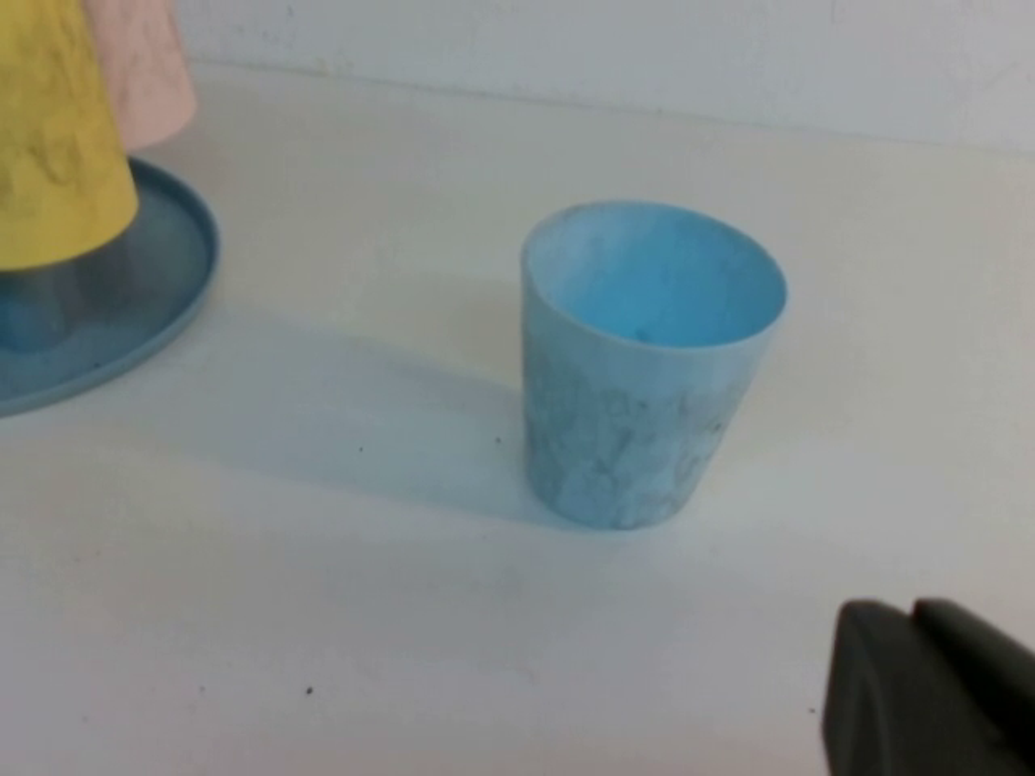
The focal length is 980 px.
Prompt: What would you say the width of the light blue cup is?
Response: 3 inches

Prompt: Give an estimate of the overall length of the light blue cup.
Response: 4 inches

